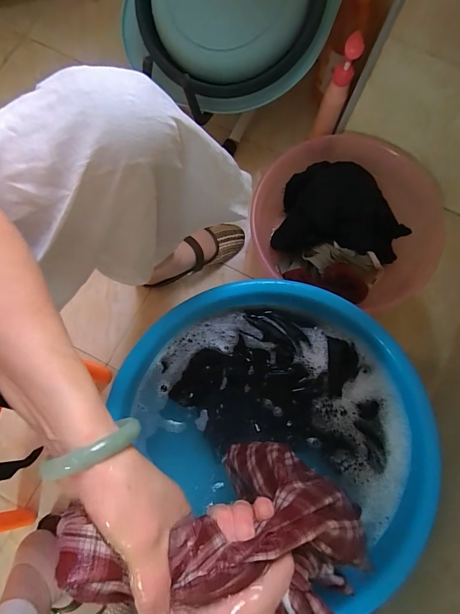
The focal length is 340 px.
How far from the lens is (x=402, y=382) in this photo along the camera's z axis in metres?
0.55

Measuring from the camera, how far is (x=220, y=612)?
0.23 m

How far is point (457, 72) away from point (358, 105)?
0.527ft

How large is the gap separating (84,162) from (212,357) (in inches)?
14.81

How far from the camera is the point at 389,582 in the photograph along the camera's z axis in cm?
46.3

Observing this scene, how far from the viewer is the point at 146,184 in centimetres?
28.8

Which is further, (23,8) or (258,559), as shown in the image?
(23,8)

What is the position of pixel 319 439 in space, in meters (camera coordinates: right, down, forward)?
(0.143, 0.213, 0.548)

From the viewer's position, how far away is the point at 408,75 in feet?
1.83

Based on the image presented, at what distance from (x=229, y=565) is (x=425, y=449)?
1.459 ft

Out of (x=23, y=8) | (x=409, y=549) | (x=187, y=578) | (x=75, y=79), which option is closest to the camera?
(x=187, y=578)

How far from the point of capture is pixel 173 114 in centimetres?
28.7

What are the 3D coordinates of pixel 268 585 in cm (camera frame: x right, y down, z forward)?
(2.7, 20.0, 24.6)

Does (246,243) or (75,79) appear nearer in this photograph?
(75,79)

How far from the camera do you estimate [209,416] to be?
0.56m

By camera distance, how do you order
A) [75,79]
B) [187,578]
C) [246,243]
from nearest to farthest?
[187,578]
[75,79]
[246,243]

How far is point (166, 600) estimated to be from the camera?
21.6 centimetres

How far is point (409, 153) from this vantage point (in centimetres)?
67.2

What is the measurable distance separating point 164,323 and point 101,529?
1.161 feet

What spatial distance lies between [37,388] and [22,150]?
17.5 centimetres

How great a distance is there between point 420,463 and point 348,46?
70.7 centimetres

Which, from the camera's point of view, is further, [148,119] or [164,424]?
[164,424]

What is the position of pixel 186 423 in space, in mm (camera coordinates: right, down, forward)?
(-70, 187, 552)
